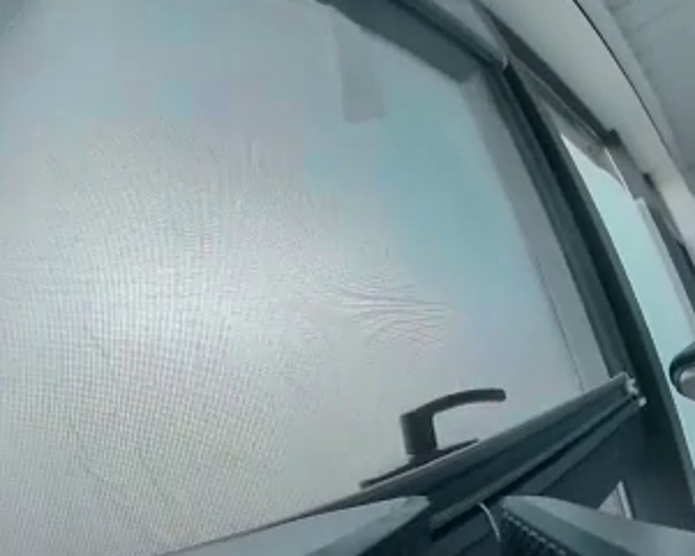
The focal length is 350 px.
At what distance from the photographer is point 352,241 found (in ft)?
1.16

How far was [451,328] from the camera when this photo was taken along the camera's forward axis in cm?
36.5

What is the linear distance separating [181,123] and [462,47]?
0.59m

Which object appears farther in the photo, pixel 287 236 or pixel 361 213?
pixel 361 213

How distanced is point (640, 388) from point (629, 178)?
2017 mm

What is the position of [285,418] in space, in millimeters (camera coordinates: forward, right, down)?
(243, -48, 98)

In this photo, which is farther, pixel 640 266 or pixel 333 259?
pixel 640 266

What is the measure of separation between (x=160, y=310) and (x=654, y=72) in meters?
2.79

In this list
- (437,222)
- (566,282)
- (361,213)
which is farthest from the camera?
(566,282)

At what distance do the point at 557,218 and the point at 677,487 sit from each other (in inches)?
19.69

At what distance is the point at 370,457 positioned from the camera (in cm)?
25.3

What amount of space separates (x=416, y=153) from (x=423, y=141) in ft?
0.14

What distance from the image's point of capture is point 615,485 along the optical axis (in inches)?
11.22

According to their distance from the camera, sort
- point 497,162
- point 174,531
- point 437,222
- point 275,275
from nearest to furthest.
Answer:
1. point 174,531
2. point 275,275
3. point 437,222
4. point 497,162

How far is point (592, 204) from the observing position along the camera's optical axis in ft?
1.76

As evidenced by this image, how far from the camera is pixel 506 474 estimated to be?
8.87 inches

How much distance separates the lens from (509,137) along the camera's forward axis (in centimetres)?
62.2

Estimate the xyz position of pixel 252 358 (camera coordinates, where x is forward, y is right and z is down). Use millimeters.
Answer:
(256, -70, 57)

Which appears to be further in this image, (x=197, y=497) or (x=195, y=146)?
(x=195, y=146)

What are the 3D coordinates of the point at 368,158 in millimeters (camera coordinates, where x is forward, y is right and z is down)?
(427, 21, -146)

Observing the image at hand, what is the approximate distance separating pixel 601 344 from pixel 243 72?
2.008 feet

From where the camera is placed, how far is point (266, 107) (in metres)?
0.38

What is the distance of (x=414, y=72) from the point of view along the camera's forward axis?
0.63m
